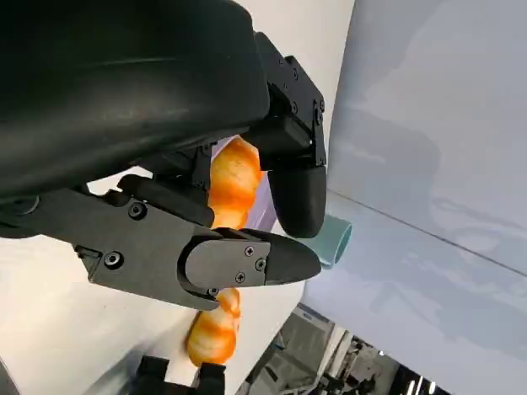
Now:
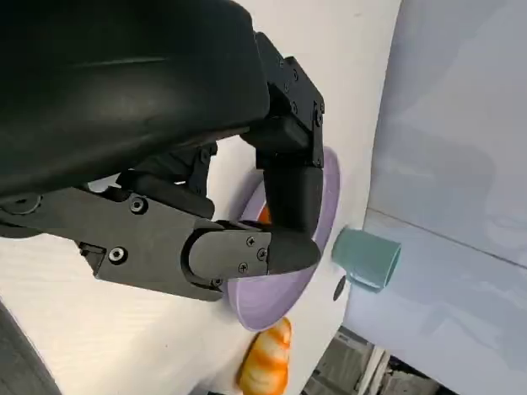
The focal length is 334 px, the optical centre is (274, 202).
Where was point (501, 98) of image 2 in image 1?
[446, 88]
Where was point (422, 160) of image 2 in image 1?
[375, 144]
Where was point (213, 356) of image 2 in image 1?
[157, 321]
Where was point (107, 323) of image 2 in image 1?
[37, 279]
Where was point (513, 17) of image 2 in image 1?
[458, 11]
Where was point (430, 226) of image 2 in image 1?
[381, 207]
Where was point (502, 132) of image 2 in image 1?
[446, 120]
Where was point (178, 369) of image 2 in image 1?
[118, 330]
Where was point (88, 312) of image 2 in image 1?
[16, 267]
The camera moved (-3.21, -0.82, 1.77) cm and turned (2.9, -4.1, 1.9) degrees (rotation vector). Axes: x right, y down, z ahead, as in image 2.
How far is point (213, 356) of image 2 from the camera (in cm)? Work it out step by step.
Match in image 1: (157, 321)
Lens distortion: small
With the camera's turn undone = (157, 321) rotated by (-2.9, 4.1, -1.9) degrees = (185, 341)
Parallax in x = 185 - 213 = -28 px
Pixels from centre = 185 - 274 = -89 px
Depth = (focal length × move right - pixels from centre × move ahead) / parallax = (334 × (-3.21) - (-89) × 1.77) / (-28) = (-1072.14 - (-157.53)) / (-28) = -914.61 / (-28) = 32.7 cm
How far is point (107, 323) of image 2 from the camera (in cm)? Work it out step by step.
Match in image 1: (37, 279)
Lens distortion: small
With the camera's turn undone = (37, 279) rotated by (-2.9, 4.1, -1.9) degrees = (71, 300)
Parallax in x = 71 - 107 = -36 px
Pixels from centre = 71 - 274 = -203 px
Depth = (focal length × move right - pixels from centre × move ahead) / parallax = (334 × (-3.21) - (-203) × 1.77) / (-36) = (-1072.14 - (-359.31)) / (-36) = -712.83 / (-36) = 19.8 cm
